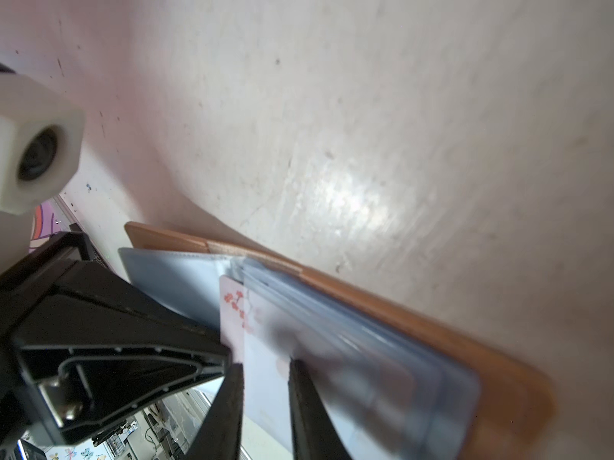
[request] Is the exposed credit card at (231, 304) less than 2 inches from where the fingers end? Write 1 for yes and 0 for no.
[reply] 1
